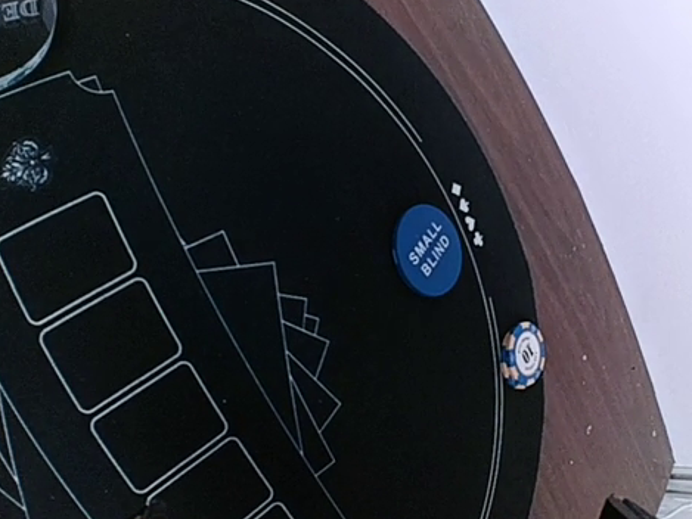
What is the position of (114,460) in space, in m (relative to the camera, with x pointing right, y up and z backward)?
(-0.084, -0.071, -0.157)

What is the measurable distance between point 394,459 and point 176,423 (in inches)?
4.31

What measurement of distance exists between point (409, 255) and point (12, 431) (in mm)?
193

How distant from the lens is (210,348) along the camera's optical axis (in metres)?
0.187

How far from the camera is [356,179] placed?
0.242m

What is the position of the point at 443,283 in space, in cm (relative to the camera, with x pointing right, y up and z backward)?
(5.1, -1.3, -26.2)

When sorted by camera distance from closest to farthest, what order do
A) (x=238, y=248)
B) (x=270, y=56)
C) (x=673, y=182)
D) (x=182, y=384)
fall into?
(x=182, y=384) < (x=238, y=248) < (x=270, y=56) < (x=673, y=182)

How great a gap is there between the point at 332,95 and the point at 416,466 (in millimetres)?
191

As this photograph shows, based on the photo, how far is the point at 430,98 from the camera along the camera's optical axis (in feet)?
0.935

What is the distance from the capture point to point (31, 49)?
0.152 metres

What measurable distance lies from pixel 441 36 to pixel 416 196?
0.125m

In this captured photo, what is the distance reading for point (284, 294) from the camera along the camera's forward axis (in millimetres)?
210

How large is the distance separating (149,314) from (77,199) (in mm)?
50

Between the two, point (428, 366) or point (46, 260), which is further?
point (428, 366)

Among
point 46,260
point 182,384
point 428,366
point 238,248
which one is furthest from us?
point 428,366

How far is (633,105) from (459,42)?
14.3 centimetres

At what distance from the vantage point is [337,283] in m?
0.226

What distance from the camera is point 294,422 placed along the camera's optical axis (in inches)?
7.97

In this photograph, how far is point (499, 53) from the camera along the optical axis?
1.135 ft

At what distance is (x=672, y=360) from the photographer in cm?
42.1

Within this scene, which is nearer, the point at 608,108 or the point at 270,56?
the point at 270,56

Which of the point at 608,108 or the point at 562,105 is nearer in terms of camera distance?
the point at 608,108

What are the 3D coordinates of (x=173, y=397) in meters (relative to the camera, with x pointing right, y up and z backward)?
(-0.065, -0.051, -0.175)
